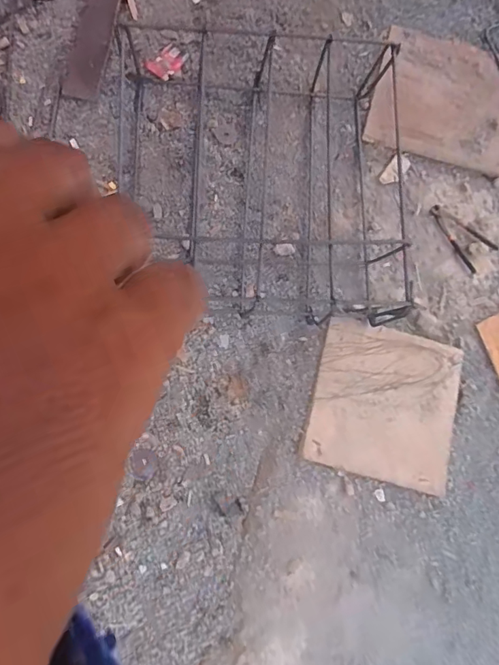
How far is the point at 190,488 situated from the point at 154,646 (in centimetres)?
38.9

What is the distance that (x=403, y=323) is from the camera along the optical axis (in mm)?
1398

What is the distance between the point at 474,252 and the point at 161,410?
1.009 meters

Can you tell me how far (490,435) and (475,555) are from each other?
30.9 centimetres

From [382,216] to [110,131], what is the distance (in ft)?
2.745

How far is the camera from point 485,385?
1.413 m

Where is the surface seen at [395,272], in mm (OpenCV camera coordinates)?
(415, -178, 1407)

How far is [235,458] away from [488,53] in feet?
4.740

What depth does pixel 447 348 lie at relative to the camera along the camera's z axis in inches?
55.25

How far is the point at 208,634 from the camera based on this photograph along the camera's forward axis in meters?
1.298

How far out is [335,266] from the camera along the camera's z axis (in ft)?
4.631

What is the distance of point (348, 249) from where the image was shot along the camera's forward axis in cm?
141.2

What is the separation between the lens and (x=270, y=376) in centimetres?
135.4

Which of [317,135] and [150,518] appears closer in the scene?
[150,518]

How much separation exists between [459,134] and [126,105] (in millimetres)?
1000

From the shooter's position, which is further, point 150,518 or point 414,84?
point 414,84

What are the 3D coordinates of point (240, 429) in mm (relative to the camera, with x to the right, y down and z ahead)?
(-27, 254, 1326)

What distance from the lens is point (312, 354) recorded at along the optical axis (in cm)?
136.5

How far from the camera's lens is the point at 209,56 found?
4.545 feet

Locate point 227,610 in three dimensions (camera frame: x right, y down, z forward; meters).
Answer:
(-0.060, 0.700, 1.305)
